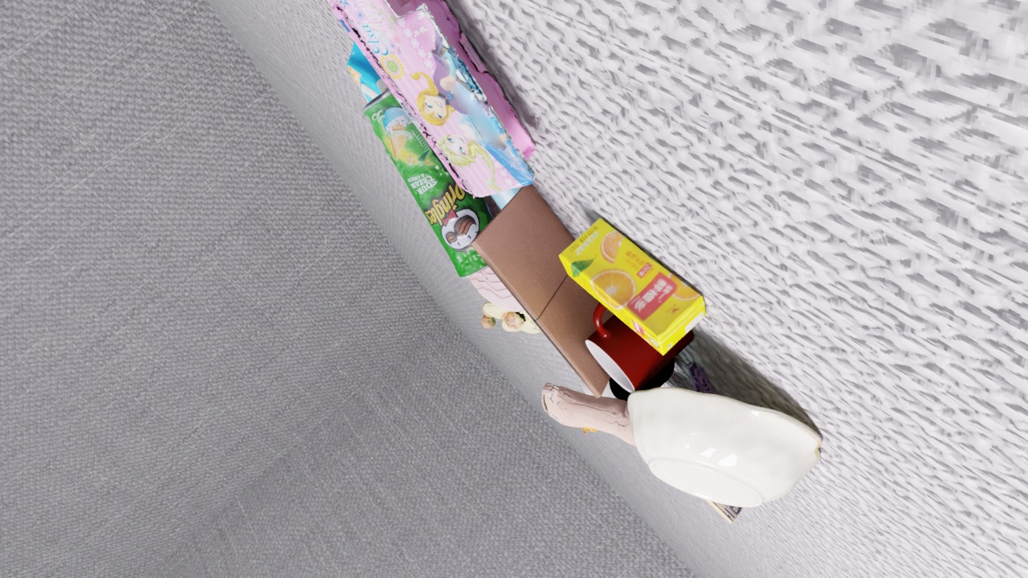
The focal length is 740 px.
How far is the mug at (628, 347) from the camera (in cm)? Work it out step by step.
Edge pixels: (593, 312), (690, 342)
True size across the view ≈ 10.3 cm
Apparent size = sqrt((690 - 593)^2 + (342 - 312)^2) = 102 px
Distance = focal length * true size / apparent size = 740 * 10.3 / 102 = 74.7 cm
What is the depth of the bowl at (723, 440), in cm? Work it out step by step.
Edge pixels: (626, 406), (818, 460)
True size across the view ≈ 19.4 cm
Apparent size = sqrt((818 - 626)^2 + (460 - 406)^2) = 199 px
Distance = focal length * true size / apparent size = 740 * 19.4 / 199 = 72.1 cm
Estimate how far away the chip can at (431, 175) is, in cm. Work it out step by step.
Edge pixels: (383, 93), (486, 267)
True size across the view ≈ 22.8 cm
Apparent size = sqrt((486 - 383)^2 + (267 - 93)^2) = 202 px
Distance = focal length * true size / apparent size = 740 * 22.8 / 202 = 83.5 cm
